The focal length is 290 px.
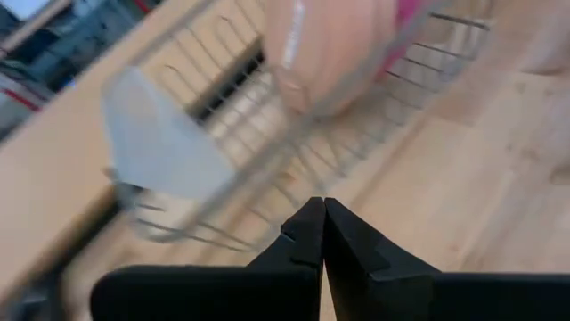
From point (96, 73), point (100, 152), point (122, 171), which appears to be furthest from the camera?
point (96, 73)

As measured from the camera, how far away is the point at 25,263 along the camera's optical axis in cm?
51.2

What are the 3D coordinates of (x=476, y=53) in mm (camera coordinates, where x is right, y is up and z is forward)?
(218, 126, 328)

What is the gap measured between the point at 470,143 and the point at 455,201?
6.4 cm

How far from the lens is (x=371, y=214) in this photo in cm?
28.4

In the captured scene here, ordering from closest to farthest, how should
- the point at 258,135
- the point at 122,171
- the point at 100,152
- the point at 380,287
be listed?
the point at 380,287 < the point at 122,171 < the point at 258,135 < the point at 100,152

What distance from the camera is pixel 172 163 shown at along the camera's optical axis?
24.5cm

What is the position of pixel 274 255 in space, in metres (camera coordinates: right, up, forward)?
(-0.003, -0.020, 0.064)

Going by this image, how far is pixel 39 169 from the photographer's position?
0.718m

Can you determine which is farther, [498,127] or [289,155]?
[289,155]

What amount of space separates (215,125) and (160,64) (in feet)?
1.245

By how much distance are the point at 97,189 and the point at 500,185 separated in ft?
2.012

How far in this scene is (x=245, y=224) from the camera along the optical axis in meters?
0.346

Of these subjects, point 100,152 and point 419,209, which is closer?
point 419,209

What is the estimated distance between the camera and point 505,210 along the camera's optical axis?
0.235 meters

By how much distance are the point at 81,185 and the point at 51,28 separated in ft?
8.946

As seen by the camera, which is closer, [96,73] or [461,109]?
[461,109]

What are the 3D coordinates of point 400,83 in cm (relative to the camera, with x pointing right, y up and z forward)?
(14.0, 9.9, 35.5)

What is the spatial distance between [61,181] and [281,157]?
54.8 cm

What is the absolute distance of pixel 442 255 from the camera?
239 mm

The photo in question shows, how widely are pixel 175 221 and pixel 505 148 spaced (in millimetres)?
391

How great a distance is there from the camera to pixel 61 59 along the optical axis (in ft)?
8.231

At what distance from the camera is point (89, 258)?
17.48 inches
